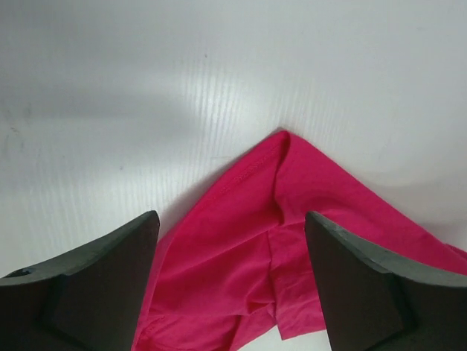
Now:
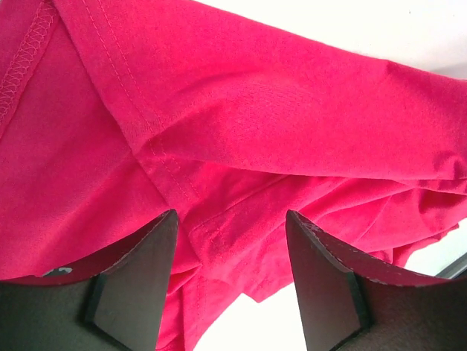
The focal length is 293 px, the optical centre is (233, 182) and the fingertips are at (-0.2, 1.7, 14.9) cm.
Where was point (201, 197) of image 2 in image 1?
[287, 259]
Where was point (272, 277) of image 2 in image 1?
[299, 325]
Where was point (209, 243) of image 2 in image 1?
[284, 291]
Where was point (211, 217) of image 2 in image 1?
[290, 276]
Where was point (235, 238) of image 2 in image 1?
[301, 294]
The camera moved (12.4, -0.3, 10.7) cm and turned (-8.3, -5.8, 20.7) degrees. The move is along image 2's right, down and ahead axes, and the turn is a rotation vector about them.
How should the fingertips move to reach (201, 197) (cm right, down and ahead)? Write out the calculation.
In image 1: (287, 259)
Lens distortion: small
With the camera's turn undone = (287, 259) rotated by (8.3, 5.8, -20.7) degrees = (333, 188)
Parallax in x = 333 - 201 = 132 px
Pixels from centre = 333 - 233 = 100 px
Depth = (focal length * move right - pixels from centre * move ahead) / parallax = (293 * 12.4 - 100 * 10.7) / 132 = (3633.2 - 1070) / 132 = 2563.2 / 132 = 19.4 cm
Right of the camera = (x - centre x) * depth / focal length = (201 - 233) * 19.4 / 293 = -2.1 cm
Down from the camera = (y - centre y) * depth / focal length = (197 - 182) * 19.4 / 293 = 1.0 cm
Offset = (right, down, depth) - fingertips = (-2.1, 1.0, 19.4) - (-0.2, 1.7, 14.9) = (-1.9, -0.7, 4.5) cm
Would the fingertips close on that exact spot? no
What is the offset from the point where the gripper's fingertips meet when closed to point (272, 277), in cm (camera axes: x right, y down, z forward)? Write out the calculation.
In image 1: (299, 325)
Lens distortion: small
With the camera's turn undone = (299, 325) rotated by (8.3, 5.8, -20.7) degrees = (365, 244)
Parallax in x = 365 - 272 = 93 px
Pixels from centre = 365 - 233 = 132 px
Depth = (focal length * move right - pixels from centre * move ahead) / parallax = (293 * 12.4 - 132 * 10.7) / 93 = (3633.2 - 1412.4) / 93 = 2220.8 / 93 = 23.9 cm
Right of the camera = (x - centre x) * depth / focal length = (272 - 233) * 23.9 / 293 = 3.2 cm
Down from the camera = (y - centre y) * depth / focal length = (277 - 182) * 23.9 / 293 = 7.7 cm
Offset = (right, down, depth) - fingertips = (3.2, 7.7, 23.9) - (-0.2, 1.7, 14.9) = (3.4, 6.0, 9.0) cm
Would the fingertips close on that exact spot? no
